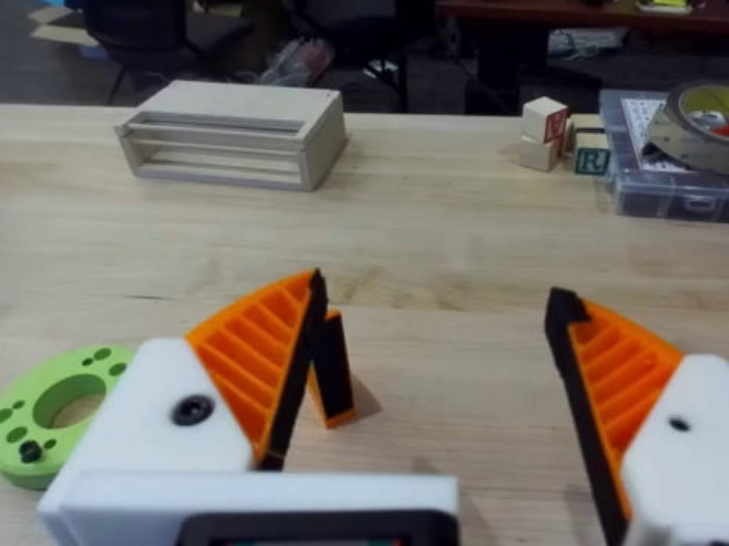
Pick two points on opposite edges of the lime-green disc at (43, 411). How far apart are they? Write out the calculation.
Actual span ≈ 8.2 cm
Opposite edges: (3, 474), (84, 347)
Span in pixels = √((84 − 3)² + (474 − 347)²) = 151 px
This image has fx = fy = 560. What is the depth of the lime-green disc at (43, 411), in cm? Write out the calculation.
Distance from the camera = focal length × actual span / span in pixels = 560 × 8.2 / 151 = 30.4 cm
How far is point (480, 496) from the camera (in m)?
0.294
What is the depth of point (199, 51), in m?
2.034
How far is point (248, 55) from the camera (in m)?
2.763
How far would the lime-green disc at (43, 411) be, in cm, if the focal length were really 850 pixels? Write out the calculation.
Distance from the camera = focal length × actual span / span in pixels = 850 × 8.2 / 151 = 46.2 cm
